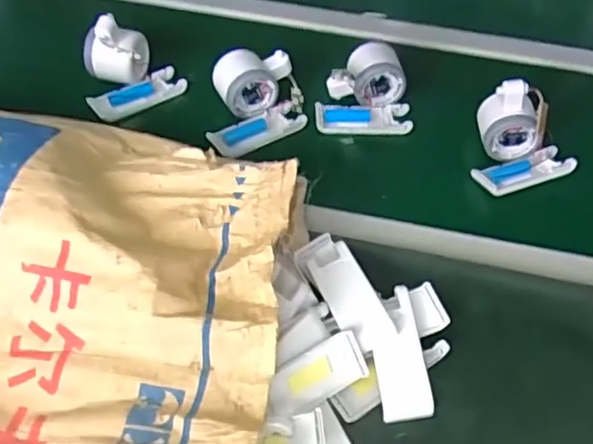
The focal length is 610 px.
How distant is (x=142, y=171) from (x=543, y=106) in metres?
0.395

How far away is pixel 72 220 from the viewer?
45.3 cm

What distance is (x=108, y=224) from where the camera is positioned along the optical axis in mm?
470

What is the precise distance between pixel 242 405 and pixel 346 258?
0.159 meters

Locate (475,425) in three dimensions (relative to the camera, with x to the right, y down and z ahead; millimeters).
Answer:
(135, 154, 457)

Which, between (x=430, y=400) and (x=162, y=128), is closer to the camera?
(x=430, y=400)

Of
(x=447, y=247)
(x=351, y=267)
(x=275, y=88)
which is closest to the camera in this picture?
(x=351, y=267)

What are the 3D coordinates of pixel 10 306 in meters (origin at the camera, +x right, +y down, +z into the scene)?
(-0.212, 0.063, 0.463)

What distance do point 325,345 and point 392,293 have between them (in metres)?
0.083

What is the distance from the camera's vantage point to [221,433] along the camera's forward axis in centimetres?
39.7

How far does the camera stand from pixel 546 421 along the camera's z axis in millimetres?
452

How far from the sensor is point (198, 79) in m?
0.726

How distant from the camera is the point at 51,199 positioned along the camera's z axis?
1.511ft

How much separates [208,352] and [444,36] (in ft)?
1.764

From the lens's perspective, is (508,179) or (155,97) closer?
(508,179)

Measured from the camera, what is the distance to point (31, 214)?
1.505 feet

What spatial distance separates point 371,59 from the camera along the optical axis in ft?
2.255

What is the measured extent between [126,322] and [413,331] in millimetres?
215

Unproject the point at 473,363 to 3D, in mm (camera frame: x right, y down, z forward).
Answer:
(141, 112, 482)

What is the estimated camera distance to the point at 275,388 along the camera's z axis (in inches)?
17.65

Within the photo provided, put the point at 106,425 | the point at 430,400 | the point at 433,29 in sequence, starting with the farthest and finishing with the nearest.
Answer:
the point at 433,29 → the point at 430,400 → the point at 106,425

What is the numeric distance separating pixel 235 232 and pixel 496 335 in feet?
0.749

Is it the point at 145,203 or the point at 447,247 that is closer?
the point at 145,203
